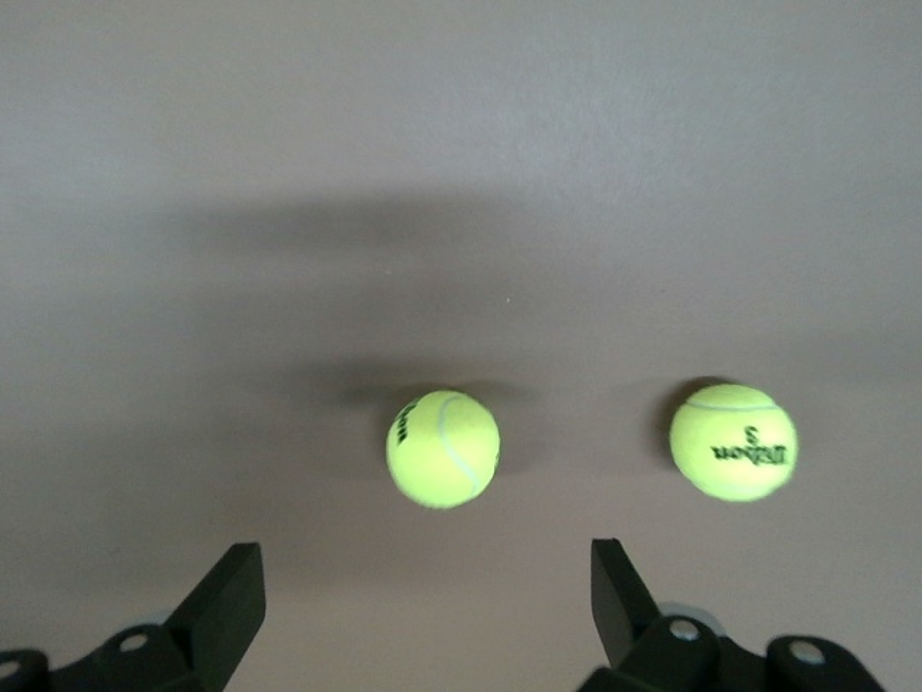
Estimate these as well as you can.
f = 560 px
Query: need width of the ball at (442, 438)
In centimeters, please.
Result: Probably around 6.4 cm.
Query: Give me the range from the camera to the ball at (442, 438). In centimeters, please.
Result: The depth is 30.5 cm.
Query: Could you estimate how far the black logo at (757, 453) is from the camera? In centimeters, please.
Result: It's about 30.0 cm away.
